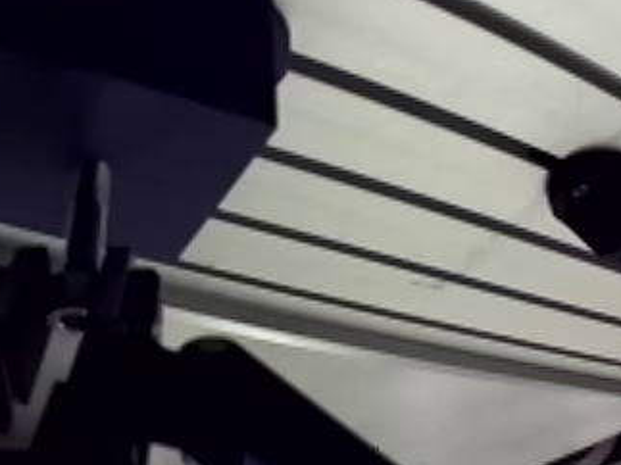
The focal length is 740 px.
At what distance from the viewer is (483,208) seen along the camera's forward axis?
1.108 ft

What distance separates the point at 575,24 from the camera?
24.3 cm

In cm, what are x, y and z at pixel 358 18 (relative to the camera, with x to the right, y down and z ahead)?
(1.7, -7.2, 24.2)

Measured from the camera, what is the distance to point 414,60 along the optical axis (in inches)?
10.16

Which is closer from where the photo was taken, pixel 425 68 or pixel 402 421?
pixel 425 68

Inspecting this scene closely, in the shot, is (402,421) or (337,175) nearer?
(337,175)

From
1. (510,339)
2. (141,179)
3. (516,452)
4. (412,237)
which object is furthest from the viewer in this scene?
(516,452)

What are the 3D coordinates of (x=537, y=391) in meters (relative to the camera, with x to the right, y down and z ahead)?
(0.169, 0.116, 0.517)

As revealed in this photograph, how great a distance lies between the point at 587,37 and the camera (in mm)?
249

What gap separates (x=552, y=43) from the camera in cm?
26.2

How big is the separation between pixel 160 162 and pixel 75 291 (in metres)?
0.046

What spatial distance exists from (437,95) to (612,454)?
0.534 metres

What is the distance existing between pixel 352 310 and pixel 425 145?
14.7 centimetres

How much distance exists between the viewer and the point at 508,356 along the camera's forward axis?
1.606 feet

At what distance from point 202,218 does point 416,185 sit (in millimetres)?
136

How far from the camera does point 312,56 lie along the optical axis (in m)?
0.255

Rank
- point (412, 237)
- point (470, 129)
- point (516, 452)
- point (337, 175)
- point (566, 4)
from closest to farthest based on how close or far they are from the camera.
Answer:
point (566, 4) < point (470, 129) < point (337, 175) < point (412, 237) < point (516, 452)

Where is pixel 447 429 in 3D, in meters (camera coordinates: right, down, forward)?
(0.113, 0.159, 0.578)

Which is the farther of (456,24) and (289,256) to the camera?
(289,256)

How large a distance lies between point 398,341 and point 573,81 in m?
0.229

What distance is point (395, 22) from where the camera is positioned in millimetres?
243

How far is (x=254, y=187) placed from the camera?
32.0 centimetres

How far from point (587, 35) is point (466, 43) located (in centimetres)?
4.6
